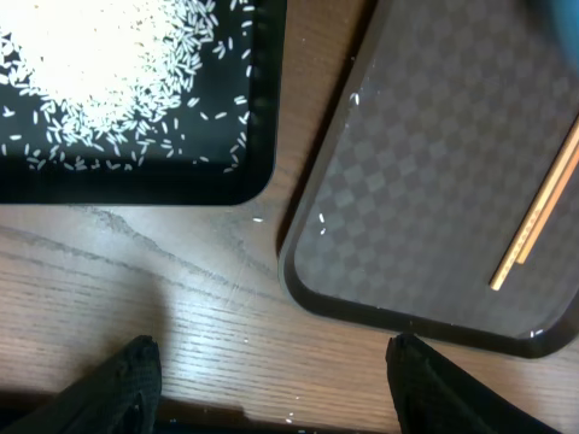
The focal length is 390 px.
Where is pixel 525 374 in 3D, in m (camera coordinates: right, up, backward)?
(0.227, -0.152, -0.386)

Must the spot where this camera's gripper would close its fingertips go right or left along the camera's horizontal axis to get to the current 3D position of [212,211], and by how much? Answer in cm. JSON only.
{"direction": "left", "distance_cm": 4.5}

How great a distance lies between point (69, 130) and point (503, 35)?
278 mm

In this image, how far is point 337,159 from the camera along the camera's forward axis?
26.2cm

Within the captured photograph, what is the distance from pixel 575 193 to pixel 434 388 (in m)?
0.32

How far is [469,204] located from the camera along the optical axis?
299 millimetres

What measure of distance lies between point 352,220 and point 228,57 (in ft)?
0.45

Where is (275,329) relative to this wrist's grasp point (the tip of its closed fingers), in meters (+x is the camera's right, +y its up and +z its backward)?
(-0.005, -0.052, -0.204)

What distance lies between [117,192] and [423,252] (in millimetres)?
222

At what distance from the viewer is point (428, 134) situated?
272 millimetres

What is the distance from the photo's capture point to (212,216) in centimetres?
25.7

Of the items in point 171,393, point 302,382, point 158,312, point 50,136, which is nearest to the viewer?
point 50,136

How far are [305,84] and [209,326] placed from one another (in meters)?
0.18

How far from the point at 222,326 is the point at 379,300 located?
0.402ft

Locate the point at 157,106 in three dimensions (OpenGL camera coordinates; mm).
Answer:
(-77, 64, -223)

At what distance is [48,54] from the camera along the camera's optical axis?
20.1cm

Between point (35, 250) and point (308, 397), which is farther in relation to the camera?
point (308, 397)

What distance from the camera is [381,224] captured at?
28.8cm

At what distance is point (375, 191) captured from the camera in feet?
0.91

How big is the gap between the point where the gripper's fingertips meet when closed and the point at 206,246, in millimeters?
176

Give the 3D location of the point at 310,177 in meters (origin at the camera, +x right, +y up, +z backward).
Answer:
(0.013, 0.025, -0.254)

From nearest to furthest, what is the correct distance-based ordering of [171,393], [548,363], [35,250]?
[35,250] → [171,393] → [548,363]

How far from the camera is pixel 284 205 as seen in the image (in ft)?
0.88

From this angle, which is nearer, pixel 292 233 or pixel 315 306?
pixel 292 233

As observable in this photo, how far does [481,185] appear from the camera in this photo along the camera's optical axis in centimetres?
29.6

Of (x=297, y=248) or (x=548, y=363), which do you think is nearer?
(x=297, y=248)

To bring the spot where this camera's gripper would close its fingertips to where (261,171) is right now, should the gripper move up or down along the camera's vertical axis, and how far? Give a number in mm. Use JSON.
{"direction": "up", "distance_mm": 60}
